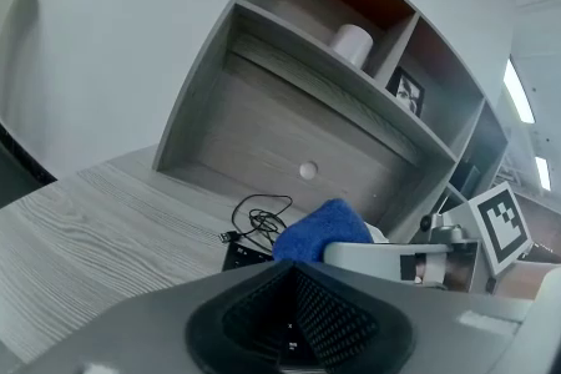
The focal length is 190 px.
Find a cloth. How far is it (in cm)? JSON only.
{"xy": [319, 226], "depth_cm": 17.0}
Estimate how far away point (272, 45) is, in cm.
37.3
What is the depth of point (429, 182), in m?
0.462
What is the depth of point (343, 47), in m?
0.328
